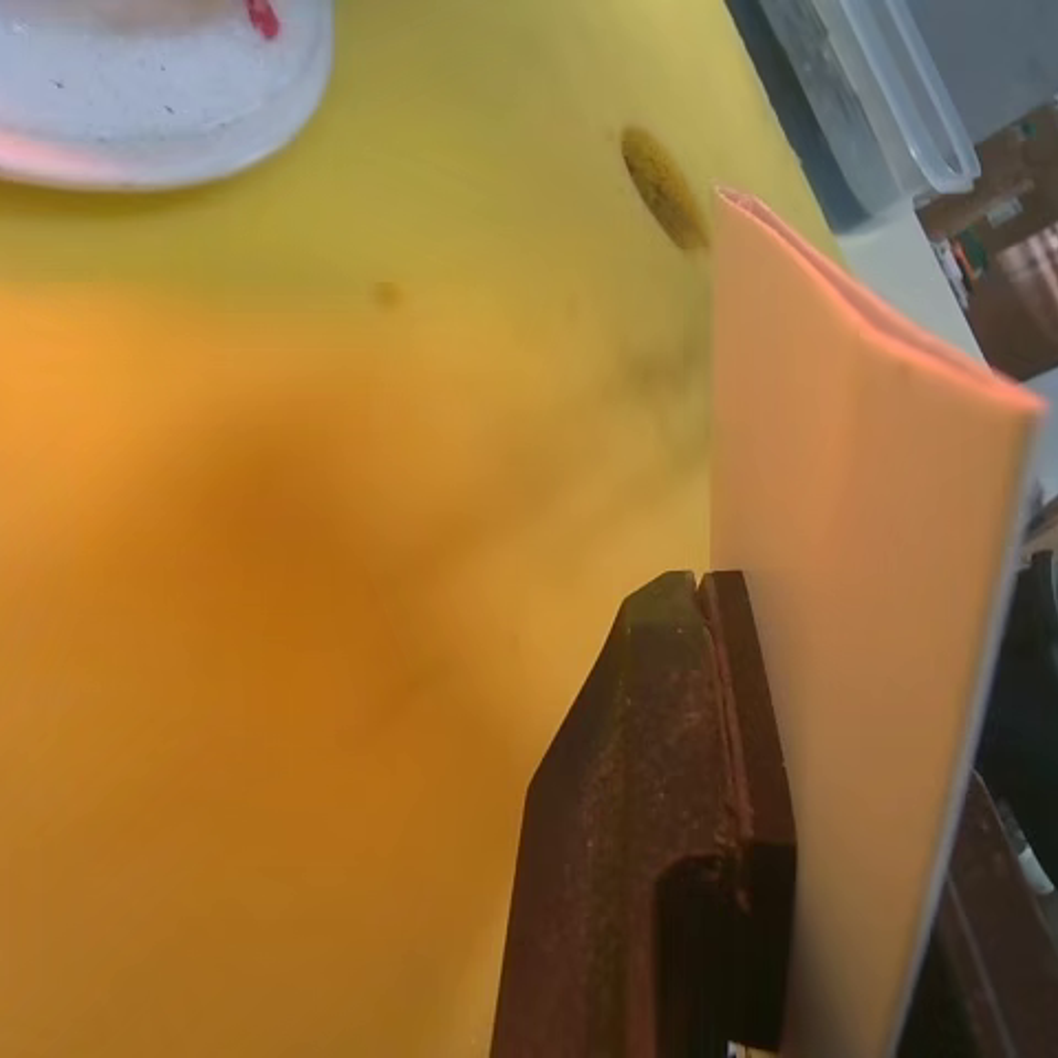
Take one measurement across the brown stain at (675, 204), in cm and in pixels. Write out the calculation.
Real size ≈ 4.0 cm
Edges: (626, 131), (704, 248)
Size in pixels = √((704 - 626)² + (248 - 131)²) = 141 px
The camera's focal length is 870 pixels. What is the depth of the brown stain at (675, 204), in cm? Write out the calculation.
Depth = focal length × real size / size in pixels = 870 × 4.0 / 141 = 24.7 cm
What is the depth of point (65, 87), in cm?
10.4
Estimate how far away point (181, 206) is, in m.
0.13
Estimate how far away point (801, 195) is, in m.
0.36
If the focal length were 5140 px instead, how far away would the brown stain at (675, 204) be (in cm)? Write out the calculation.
Depth = focal length × real size / size in pixels = 5140 × 4.0 / 141 = 145.8 cm
